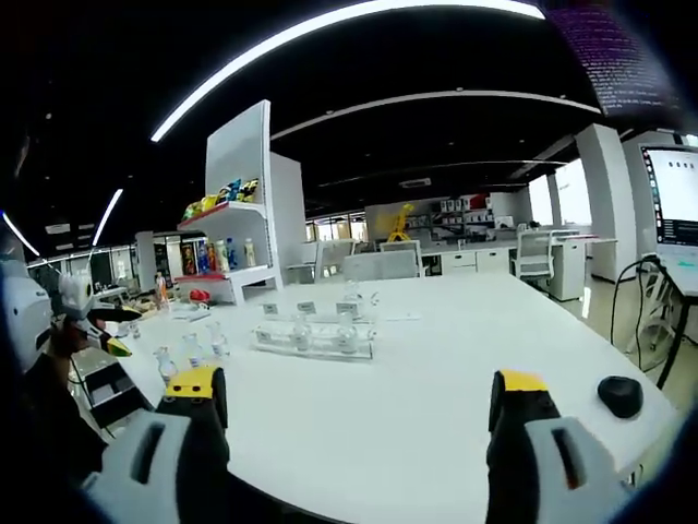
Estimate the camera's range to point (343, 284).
Roughly 1.37 meters from the viewpoint.
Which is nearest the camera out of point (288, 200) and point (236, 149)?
That's point (236, 149).
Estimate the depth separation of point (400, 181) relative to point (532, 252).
The gap is 3.71 meters.
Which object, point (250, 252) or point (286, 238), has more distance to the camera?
Point (286, 238) is the more distant one.
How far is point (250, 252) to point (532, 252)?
approx 2.72 meters
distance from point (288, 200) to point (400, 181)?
Looks like 3.39 meters.
